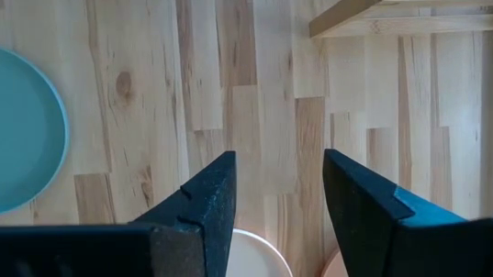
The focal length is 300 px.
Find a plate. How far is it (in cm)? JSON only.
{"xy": [10, 112], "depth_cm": 32.8}
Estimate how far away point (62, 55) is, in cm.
33.1
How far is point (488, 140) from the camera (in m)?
0.395
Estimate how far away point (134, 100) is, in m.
0.344
